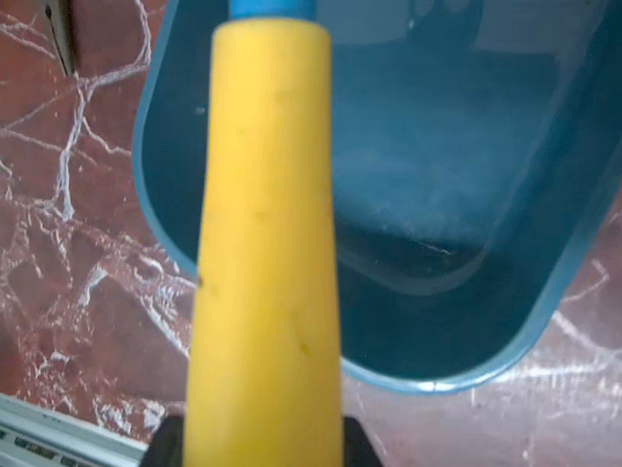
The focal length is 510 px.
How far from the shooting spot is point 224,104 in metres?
0.073

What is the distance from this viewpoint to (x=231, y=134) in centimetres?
7.2

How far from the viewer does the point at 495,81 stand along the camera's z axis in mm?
225

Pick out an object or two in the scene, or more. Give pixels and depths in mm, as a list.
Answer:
- rake (264, 215): 72 mm

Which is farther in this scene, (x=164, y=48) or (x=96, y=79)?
(x=96, y=79)

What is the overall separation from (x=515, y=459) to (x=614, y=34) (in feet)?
0.573

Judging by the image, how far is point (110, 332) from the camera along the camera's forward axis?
12.44 inches

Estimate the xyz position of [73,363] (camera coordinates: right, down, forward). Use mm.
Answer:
(-155, 77, 330)

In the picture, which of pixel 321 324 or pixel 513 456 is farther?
pixel 513 456

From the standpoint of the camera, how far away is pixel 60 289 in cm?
32.3

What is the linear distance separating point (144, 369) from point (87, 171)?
11.7 centimetres

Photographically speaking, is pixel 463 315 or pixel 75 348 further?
pixel 75 348

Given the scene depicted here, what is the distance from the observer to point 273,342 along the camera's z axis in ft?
0.235

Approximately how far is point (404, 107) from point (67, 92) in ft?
0.663

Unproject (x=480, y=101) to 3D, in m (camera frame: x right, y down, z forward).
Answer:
(0.073, -0.055, 0.228)

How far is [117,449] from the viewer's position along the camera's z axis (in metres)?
0.345

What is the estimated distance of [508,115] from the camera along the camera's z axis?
8.88 inches
